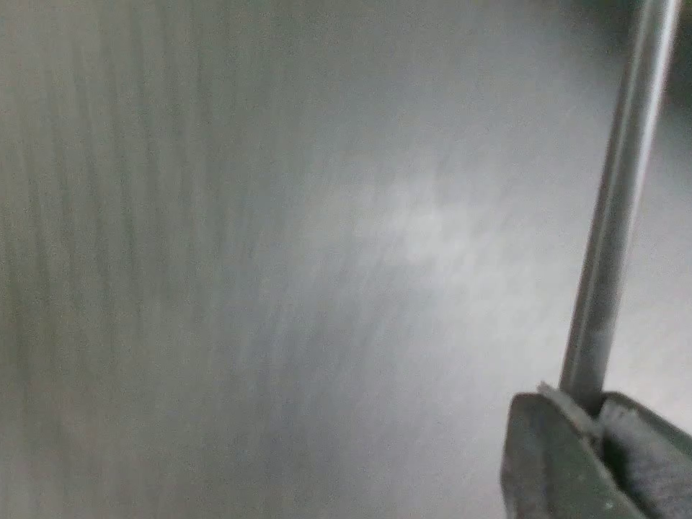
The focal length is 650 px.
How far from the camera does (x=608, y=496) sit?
0.09 m

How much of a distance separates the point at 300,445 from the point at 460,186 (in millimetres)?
112

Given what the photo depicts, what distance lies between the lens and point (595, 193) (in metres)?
0.24

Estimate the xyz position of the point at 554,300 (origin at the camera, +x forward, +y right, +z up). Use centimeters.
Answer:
(24.2, 7.7, -1.5)

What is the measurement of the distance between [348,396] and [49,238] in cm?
12.3

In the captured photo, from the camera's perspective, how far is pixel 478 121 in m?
0.24

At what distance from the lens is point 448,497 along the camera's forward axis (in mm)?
240

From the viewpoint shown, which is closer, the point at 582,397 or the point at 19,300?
the point at 582,397

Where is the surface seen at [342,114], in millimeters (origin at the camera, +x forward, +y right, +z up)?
(239, -1, 53)

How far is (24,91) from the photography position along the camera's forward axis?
23.6 centimetres

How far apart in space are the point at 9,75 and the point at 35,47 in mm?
14

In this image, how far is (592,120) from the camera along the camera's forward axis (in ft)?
0.80

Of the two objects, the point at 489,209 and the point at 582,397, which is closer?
the point at 582,397

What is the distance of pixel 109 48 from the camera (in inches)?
9.34

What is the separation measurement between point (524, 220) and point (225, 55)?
12.4 centimetres

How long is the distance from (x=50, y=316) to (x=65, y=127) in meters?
0.07

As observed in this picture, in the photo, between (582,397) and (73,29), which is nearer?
(582,397)

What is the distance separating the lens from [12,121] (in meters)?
0.24

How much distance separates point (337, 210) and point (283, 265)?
0.093 ft

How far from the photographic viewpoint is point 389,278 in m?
0.24

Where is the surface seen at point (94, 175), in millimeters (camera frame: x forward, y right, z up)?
(235, -91, 30)
